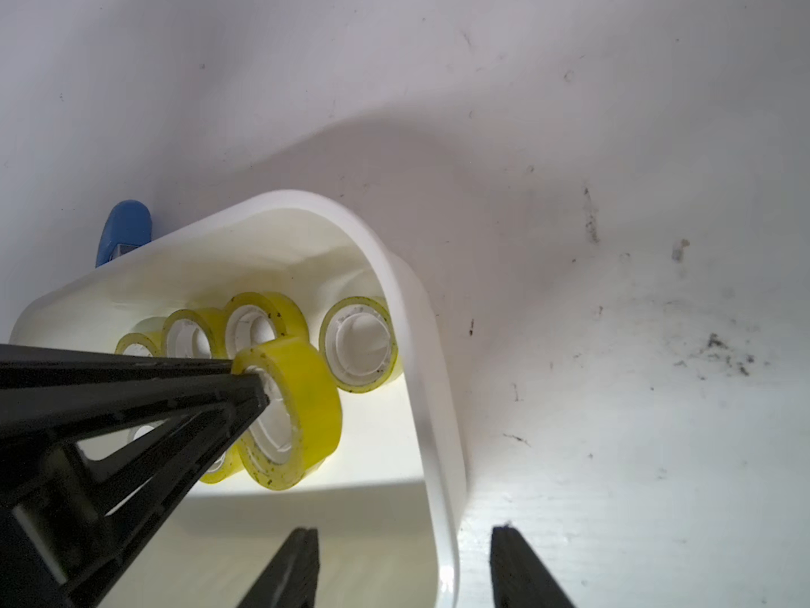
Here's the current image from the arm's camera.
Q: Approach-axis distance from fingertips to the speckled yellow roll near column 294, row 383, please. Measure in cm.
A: 8.4
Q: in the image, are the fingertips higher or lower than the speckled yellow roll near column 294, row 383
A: lower
